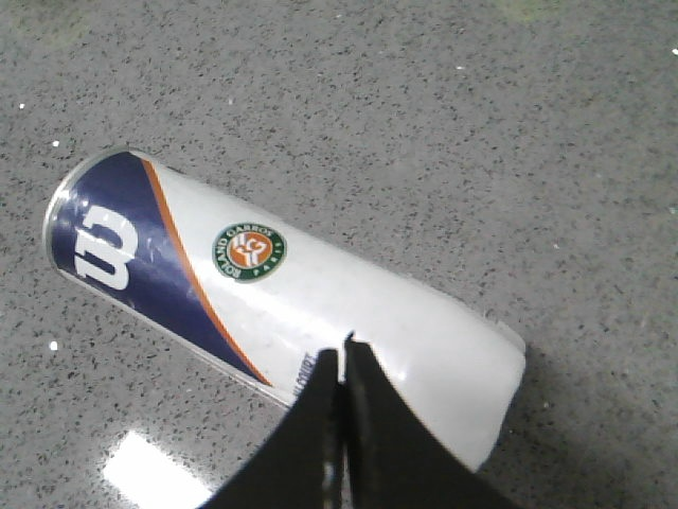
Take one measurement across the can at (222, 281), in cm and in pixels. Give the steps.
Physical size ≈ 20.7 cm
Endpoints: (50, 201), (504, 414)
Size in the image = √((504 − 50)² + (414 − 201)²) = 501 px
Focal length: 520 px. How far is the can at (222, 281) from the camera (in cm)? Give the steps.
Depth = focal length × physical size ÷ size in the image = 520 × 20.7 ÷ 501 = 21.5 cm
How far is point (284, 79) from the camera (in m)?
0.352
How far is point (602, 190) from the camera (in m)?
0.295
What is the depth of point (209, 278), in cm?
20.9
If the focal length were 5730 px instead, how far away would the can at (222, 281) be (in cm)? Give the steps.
Depth = focal length × physical size ÷ size in the image = 5730 × 20.7 ÷ 501 = 236.7 cm
